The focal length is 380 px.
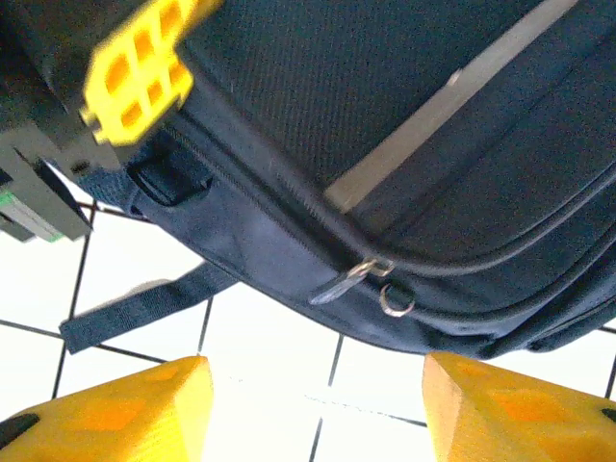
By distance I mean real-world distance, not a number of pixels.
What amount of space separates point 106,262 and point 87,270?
0.016 m

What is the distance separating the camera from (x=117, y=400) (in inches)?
2.76

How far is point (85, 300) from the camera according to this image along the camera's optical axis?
28.2 cm

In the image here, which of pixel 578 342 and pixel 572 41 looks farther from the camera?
pixel 578 342

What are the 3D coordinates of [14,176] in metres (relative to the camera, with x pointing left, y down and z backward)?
(0.076, -0.015, -0.098)

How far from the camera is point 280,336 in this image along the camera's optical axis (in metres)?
0.279

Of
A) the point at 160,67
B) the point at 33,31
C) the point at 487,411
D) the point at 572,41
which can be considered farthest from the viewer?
the point at 572,41

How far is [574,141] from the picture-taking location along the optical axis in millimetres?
157

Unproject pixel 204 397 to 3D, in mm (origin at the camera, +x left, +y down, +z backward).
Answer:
(24, 38, -88)

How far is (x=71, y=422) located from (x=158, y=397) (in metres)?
0.014

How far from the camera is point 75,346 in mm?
282

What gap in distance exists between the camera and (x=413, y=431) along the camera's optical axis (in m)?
0.279

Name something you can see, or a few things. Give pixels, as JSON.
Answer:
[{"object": "small ring", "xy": [395, 300]}]

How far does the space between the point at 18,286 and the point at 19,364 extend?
0.195 feet

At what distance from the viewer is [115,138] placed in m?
0.120

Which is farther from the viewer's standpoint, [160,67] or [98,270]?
[98,270]

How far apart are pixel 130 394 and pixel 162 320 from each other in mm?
225

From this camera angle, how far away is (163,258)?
27.9 centimetres
